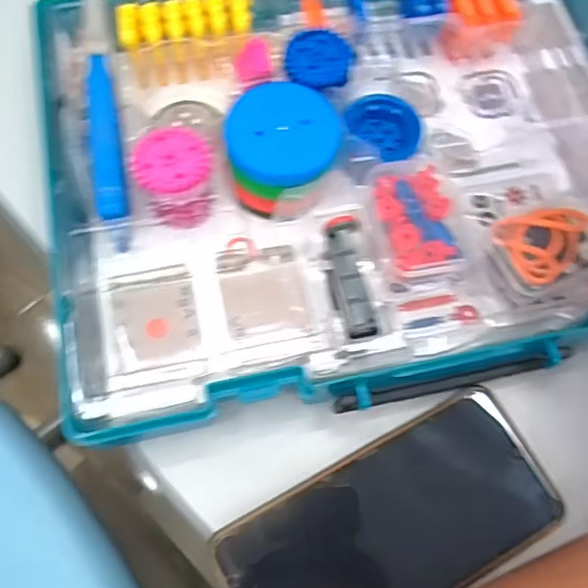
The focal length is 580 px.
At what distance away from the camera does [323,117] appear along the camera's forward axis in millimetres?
312

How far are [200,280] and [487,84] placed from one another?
0.224m

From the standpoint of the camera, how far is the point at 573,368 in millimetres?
319

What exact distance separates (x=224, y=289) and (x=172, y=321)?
32mm

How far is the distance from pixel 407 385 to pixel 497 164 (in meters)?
0.159

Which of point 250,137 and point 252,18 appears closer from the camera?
point 250,137

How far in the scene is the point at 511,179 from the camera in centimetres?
35.4

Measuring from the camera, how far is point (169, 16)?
13.09 inches

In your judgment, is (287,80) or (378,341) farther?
(287,80)

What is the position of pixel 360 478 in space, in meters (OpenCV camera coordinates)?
(0.066, 0.185, 0.585)

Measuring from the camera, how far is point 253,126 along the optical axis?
309 mm

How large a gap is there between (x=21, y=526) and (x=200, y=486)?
0.345 metres

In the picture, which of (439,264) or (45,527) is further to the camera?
(45,527)

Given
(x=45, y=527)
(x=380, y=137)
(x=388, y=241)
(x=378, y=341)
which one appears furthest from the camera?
(x=45, y=527)

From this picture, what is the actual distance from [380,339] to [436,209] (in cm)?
8.3

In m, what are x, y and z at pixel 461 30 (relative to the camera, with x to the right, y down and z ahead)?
(0.100, -0.158, 0.350)

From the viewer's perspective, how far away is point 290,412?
308mm

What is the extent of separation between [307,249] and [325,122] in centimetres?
6.9

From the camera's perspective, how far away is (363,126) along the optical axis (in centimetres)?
34.6

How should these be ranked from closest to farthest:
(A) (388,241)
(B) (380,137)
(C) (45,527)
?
(A) (388,241) → (B) (380,137) → (C) (45,527)

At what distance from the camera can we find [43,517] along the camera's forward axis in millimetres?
549

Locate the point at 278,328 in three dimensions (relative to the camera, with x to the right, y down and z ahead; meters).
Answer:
(-0.008, 0.018, 0.310)

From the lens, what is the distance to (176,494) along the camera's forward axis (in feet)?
0.949
